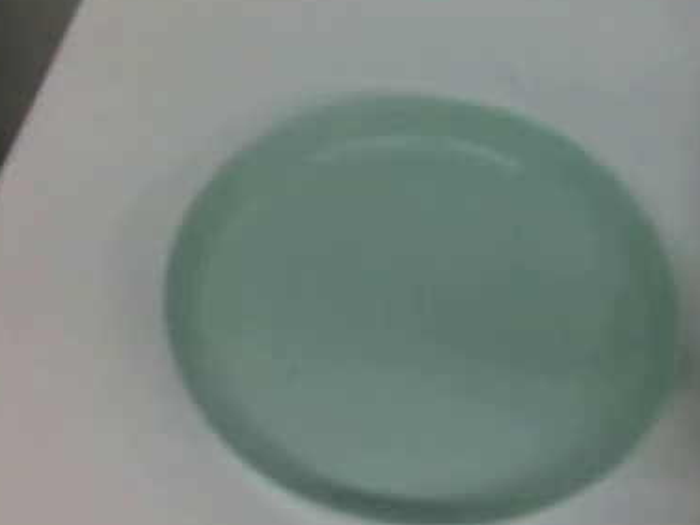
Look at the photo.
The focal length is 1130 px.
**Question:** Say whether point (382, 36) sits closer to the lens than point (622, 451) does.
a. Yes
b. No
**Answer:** b

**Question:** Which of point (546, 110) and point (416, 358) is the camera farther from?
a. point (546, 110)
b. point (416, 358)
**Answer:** a

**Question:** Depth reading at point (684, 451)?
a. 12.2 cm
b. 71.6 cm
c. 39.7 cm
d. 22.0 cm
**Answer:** c

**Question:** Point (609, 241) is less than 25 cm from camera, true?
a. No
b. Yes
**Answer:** a

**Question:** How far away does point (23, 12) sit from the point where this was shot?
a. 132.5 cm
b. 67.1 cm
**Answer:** b

